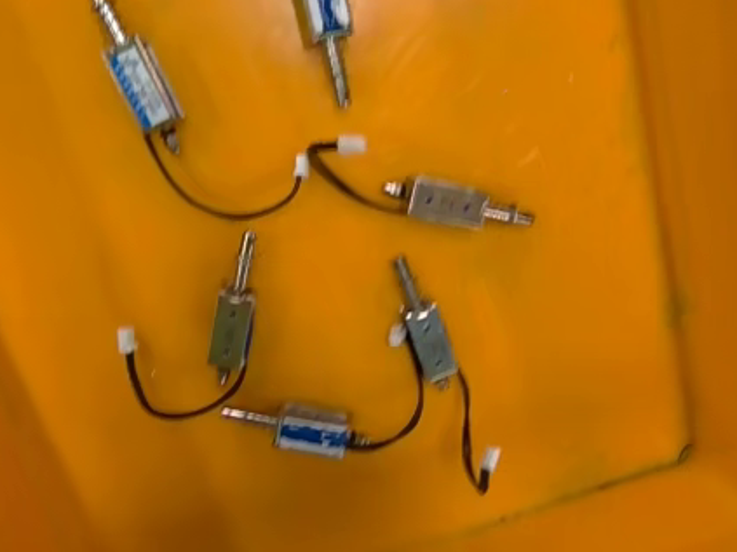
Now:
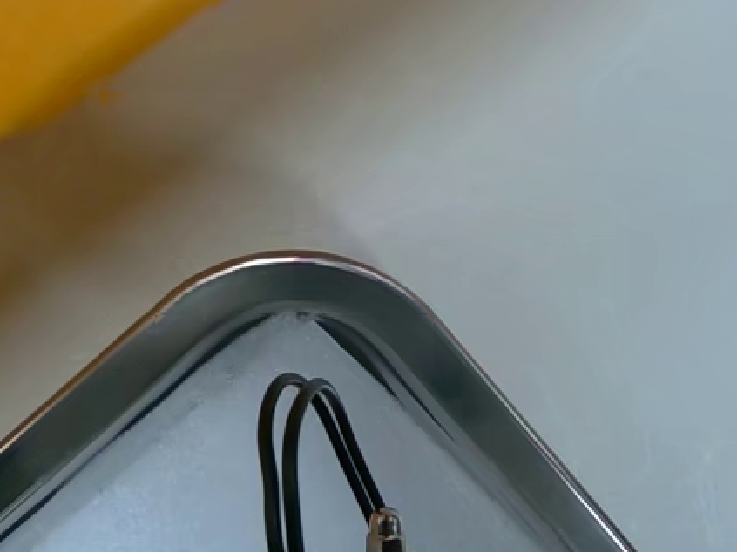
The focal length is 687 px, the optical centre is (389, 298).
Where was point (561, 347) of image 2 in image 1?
out of view
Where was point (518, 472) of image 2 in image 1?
out of view
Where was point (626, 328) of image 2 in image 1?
out of view
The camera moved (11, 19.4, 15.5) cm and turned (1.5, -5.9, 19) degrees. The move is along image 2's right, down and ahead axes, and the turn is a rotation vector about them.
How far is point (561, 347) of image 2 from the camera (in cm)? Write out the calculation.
Match in image 1: out of view, so can't triangulate
Depth by eye: about 18.3 cm
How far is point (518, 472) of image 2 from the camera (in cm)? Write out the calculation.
Match in image 1: out of view, so can't triangulate
Depth by eye: about 15.4 cm
